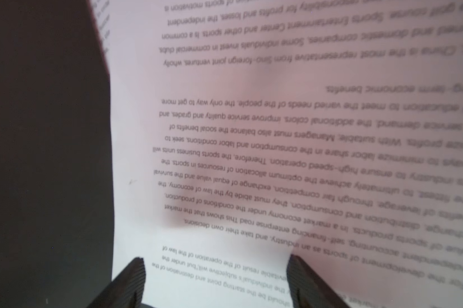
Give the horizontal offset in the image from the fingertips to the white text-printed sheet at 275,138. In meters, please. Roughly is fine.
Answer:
0.03 meters right
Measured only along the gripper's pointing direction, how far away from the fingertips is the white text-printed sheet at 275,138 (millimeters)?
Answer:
around 25 millimeters
